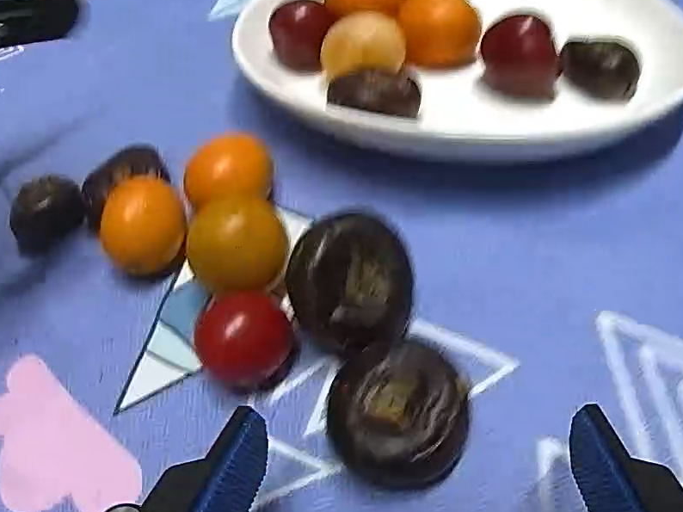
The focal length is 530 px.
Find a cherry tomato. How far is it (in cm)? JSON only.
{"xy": [243, 337], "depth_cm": 14.7}
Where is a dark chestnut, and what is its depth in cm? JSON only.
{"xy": [606, 70], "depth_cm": 23.1}
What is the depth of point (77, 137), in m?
0.26
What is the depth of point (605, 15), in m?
0.30
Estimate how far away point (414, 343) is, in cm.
14.6
